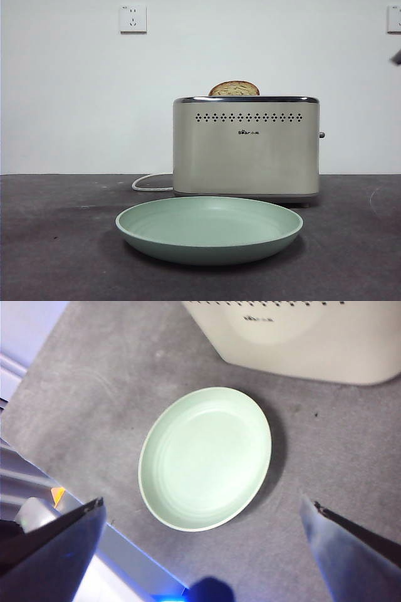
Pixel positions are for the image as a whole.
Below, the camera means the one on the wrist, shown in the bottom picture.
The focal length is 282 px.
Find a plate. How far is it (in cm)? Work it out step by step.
Pixel: (207, 458)
Edges: (163, 524), (245, 395)
Apparent span = √((245 − 163)² + (524 − 395)²) = 153 px
Actual span ≈ 19.7 cm
Distance = focal length × actual span ÷ apparent span = 282 × 19.7 ÷ 153 = 36.3 cm
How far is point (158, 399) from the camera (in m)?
0.483
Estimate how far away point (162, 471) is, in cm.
41.3
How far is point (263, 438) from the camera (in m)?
0.337
